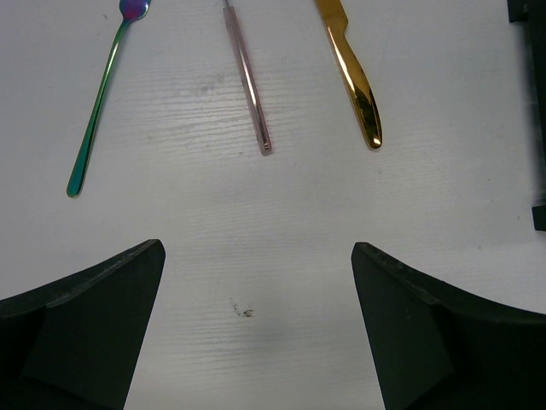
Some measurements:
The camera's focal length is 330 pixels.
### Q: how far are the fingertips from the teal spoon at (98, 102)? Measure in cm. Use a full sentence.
The distance from the fingertips to the teal spoon at (98, 102) is 20.8 centimeters.

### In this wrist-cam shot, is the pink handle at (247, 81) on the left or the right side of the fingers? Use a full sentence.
For alignment with the pink handle at (247, 81), the direction of travel is left.

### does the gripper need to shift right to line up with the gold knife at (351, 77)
Yes.

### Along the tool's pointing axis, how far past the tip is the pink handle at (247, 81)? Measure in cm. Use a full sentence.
The forward distance from the fingertips along the gripper's pointing direction to the pink handle at (247, 81) is 16.6 centimeters.

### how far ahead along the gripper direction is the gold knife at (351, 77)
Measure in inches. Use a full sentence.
For the fingertips to be even with the gold knife at (351, 77), the arm must advance 6.6 inches.

